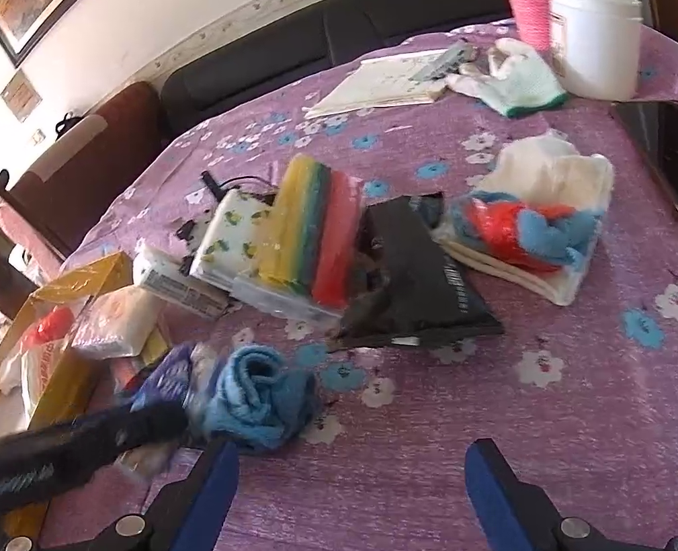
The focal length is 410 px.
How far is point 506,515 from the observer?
0.241ft

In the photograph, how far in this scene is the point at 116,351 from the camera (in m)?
0.26

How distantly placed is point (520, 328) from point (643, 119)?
9.09 inches

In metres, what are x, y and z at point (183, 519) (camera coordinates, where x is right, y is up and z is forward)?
(-0.034, -0.051, 0.072)

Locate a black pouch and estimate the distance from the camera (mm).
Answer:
(418, 279), 176 mm

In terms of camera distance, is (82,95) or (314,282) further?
(82,95)

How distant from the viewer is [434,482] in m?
0.14

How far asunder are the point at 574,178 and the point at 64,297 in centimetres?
52.5

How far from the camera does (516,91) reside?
0.32 m

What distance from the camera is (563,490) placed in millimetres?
121

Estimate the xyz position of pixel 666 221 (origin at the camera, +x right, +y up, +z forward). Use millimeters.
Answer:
(192, 40, 186)

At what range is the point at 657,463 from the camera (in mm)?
109

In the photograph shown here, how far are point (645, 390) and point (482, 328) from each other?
0.08 meters

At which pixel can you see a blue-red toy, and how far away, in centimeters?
(532, 221), 17.6 centimeters

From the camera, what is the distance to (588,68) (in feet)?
0.92

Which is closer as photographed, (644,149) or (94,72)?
(644,149)

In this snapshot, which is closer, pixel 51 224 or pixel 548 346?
pixel 548 346

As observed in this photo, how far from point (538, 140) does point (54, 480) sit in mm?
302

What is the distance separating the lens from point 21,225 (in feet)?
3.89
